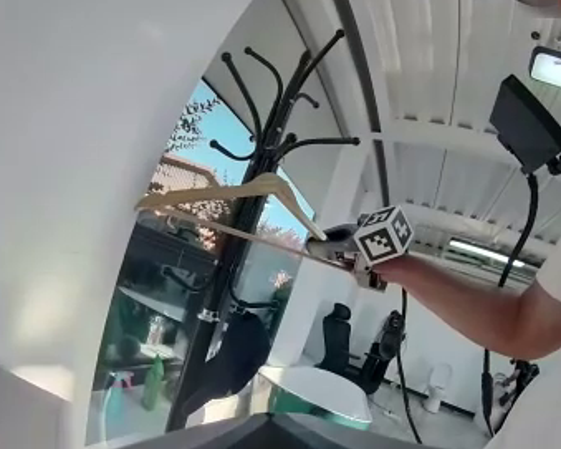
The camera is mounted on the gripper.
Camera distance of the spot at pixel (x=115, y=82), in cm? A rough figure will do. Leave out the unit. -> 50
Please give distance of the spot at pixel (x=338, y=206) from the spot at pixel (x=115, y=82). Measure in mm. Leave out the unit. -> 1925
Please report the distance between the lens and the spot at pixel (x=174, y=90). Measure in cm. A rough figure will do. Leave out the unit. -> 65
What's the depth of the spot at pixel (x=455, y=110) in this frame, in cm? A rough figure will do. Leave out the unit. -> 188
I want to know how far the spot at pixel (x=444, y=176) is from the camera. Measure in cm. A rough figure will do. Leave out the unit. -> 272
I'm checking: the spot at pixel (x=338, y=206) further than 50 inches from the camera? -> yep
